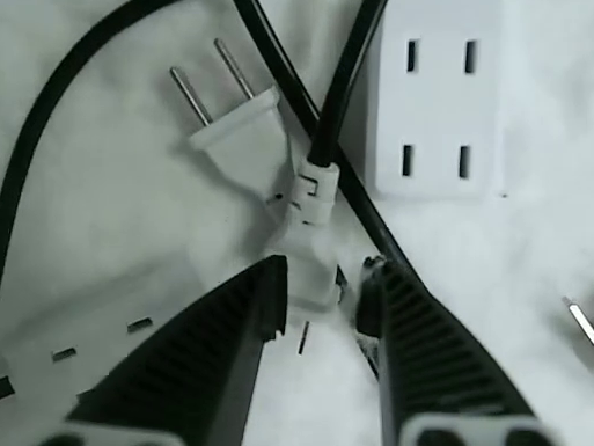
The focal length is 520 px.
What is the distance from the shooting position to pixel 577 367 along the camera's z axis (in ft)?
0.469

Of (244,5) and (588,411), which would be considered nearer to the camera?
(244,5)

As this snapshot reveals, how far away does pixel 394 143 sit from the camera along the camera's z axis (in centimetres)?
11.4

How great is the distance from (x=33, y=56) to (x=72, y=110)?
17 mm

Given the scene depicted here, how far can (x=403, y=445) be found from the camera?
0.076 meters

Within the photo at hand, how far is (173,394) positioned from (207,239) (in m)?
0.059

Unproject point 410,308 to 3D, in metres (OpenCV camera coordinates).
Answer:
(0.024, 0.018, 0.111)

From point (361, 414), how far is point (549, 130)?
0.092 meters

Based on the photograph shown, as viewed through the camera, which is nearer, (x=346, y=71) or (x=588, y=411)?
(x=346, y=71)

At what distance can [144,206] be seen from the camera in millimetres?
142

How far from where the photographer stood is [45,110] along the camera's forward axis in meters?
0.136

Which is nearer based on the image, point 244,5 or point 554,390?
point 244,5

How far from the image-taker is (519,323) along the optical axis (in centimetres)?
14.1

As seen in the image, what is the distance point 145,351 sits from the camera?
0.100 metres

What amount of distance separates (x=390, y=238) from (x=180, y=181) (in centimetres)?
5.7

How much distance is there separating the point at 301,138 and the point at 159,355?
63 millimetres

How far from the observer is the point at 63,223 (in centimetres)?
14.5

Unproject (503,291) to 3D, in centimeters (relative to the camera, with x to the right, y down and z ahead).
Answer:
(5.4, 1.8, 13.9)

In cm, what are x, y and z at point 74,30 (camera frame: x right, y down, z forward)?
(-5.6, -4.9, 13.3)

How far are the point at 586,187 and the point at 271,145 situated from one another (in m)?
0.079

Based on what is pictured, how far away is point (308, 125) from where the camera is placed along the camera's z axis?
12.9 centimetres
